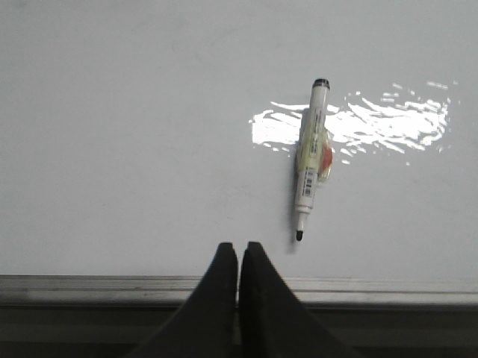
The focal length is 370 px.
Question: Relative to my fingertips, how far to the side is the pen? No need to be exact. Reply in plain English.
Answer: Looks like 0.07 metres right.

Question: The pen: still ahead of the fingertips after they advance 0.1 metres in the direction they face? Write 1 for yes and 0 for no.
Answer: 1

